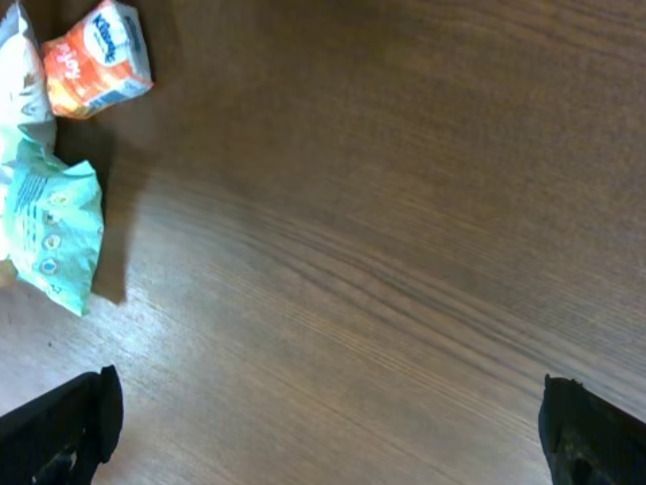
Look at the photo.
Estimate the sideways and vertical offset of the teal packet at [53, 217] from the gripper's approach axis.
18.3 cm left and 3.7 cm down
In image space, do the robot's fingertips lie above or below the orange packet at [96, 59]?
below
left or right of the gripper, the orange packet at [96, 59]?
left
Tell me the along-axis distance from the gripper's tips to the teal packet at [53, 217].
20.1 cm
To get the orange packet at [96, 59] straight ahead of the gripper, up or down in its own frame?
up
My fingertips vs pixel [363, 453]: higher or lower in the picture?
higher
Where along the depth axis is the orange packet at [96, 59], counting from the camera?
27.9 cm
